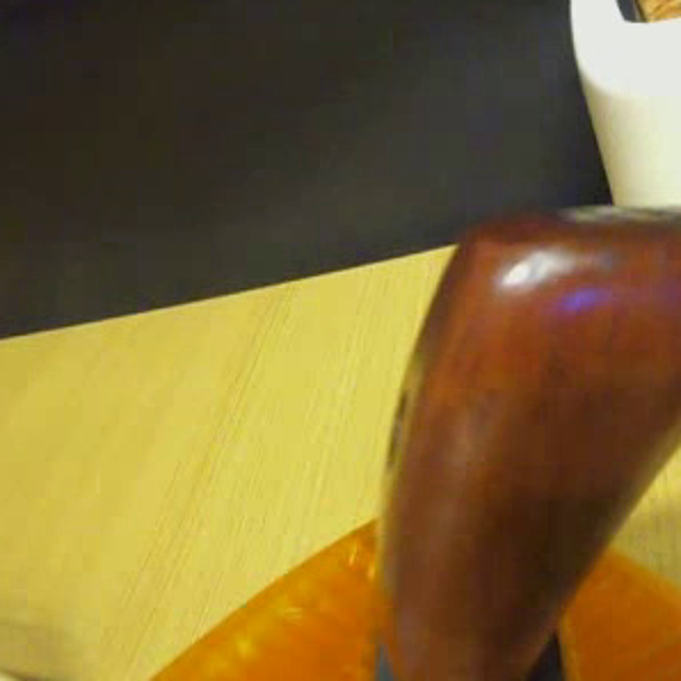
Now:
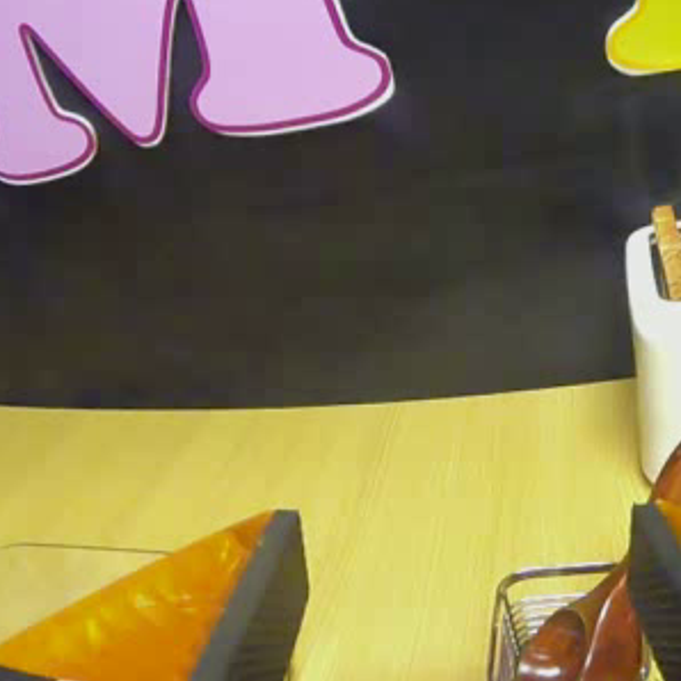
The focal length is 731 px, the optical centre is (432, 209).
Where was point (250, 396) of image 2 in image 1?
[100, 305]
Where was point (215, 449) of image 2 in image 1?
[60, 386]
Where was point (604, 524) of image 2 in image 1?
hidden
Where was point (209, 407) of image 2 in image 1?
[64, 327]
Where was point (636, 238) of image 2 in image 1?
out of view
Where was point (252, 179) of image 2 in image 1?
out of view
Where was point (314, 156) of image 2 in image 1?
out of view
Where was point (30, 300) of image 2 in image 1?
out of view
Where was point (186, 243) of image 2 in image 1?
out of view
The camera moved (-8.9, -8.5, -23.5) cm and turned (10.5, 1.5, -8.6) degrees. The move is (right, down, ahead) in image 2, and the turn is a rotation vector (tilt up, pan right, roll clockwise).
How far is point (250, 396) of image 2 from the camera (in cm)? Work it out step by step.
Match in image 1: (100, 305)
Lens distortion: too large to triangulate
Estimated depth: about 71.1 cm
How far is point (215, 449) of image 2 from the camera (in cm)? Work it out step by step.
Match in image 1: (60, 386)
Lens distortion: too large to triangulate
Estimated depth: about 66.1 cm
